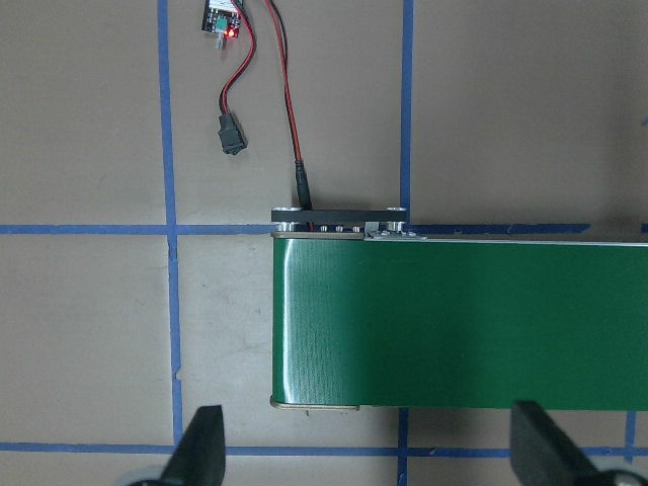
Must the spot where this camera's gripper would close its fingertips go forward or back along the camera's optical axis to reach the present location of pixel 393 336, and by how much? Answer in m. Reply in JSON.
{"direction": "forward", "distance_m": 0.255}

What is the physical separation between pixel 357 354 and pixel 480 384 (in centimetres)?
11.2

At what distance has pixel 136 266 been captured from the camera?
488mm

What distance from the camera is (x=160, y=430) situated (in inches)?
19.93

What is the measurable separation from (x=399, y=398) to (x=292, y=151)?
10.12 inches

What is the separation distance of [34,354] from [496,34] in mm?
577

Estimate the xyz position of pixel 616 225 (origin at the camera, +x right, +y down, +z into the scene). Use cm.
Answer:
(29.2, -2.0, 47.3)

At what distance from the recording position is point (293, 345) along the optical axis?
0.42m

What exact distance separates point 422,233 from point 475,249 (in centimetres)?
8.0

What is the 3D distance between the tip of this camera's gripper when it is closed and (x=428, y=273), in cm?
26.2

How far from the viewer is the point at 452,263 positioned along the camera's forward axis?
0.41m

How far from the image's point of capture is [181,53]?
0.46 meters

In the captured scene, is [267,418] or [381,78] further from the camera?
[267,418]

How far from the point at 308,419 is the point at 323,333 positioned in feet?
0.46

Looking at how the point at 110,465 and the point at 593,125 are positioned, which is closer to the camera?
the point at 593,125

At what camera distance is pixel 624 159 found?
466mm

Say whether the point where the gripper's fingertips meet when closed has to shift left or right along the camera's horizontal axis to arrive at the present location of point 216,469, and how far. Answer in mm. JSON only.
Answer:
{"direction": "left", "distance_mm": 44}

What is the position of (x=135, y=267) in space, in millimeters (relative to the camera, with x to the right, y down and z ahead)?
(-199, 24, 488)

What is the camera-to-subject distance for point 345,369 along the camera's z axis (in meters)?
0.42

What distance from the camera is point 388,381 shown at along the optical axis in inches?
16.47

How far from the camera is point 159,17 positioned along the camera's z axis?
1.511ft

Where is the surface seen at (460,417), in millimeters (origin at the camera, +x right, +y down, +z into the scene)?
(141, 183, 497)

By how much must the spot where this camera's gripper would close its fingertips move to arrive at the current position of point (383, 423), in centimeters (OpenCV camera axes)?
(4.8, 13.3, 33.9)

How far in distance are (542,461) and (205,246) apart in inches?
16.05
